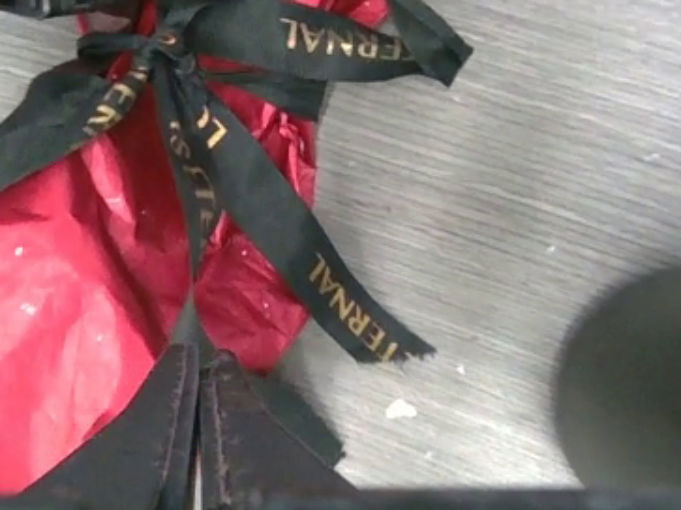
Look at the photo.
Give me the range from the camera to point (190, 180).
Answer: 26.5 centimeters
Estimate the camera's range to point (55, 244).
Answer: 24.3 centimeters
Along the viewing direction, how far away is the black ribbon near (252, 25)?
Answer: 26.8 centimeters
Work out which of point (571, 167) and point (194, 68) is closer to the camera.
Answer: point (194, 68)
